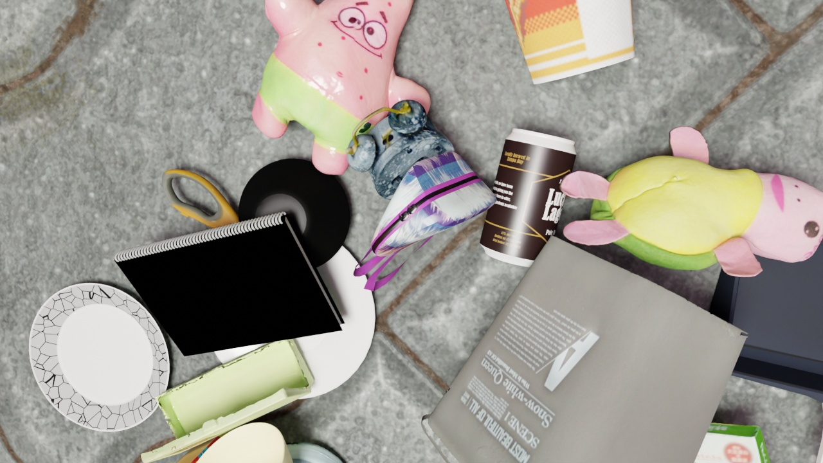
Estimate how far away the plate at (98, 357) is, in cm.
73.1
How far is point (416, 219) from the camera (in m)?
0.563
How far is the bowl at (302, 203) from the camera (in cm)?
61.9
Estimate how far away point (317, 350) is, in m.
0.676
